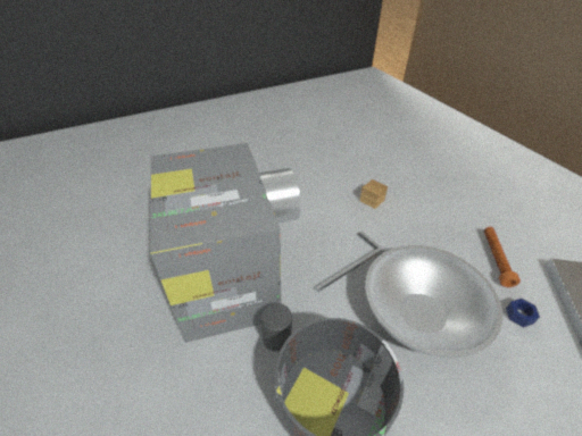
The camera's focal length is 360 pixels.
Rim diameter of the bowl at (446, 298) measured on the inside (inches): 3.7
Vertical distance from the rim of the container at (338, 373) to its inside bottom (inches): 1.5
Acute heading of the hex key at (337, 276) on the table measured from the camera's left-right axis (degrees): 36
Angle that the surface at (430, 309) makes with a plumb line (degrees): 90
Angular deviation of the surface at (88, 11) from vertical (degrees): 0
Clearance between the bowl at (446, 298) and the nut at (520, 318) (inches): 1.0
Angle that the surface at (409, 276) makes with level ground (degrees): 34
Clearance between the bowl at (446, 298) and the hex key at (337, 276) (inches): 0.9
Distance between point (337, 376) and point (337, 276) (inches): 3.5
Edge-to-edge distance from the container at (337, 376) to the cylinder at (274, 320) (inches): 0.5
